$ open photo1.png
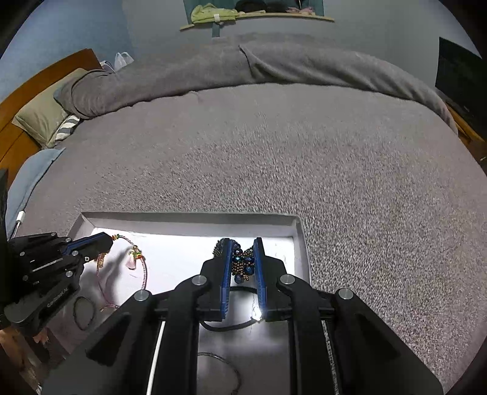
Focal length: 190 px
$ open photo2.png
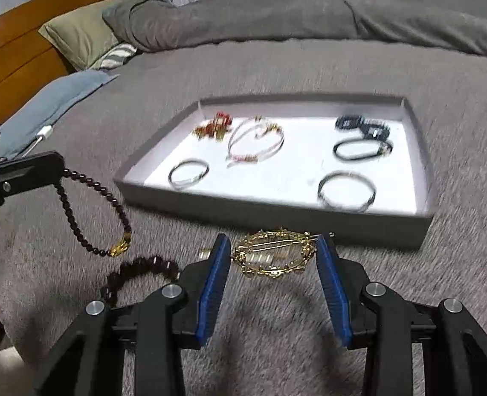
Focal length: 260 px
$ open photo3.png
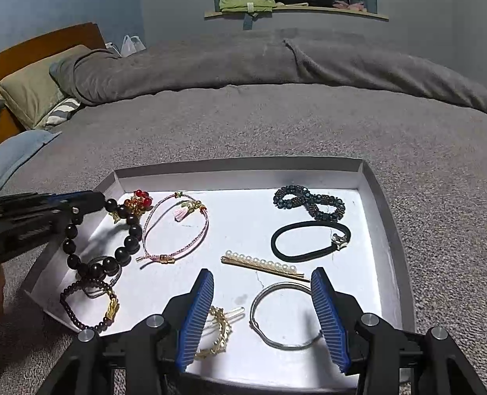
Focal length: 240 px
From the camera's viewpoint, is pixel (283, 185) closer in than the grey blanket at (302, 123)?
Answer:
yes
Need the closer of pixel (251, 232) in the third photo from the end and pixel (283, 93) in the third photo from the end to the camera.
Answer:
pixel (251, 232) in the third photo from the end
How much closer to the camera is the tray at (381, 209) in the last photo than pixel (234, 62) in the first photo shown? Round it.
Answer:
11 inches
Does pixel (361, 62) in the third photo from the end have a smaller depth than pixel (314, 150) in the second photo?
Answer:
no
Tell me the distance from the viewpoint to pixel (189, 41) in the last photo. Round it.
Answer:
43 inches
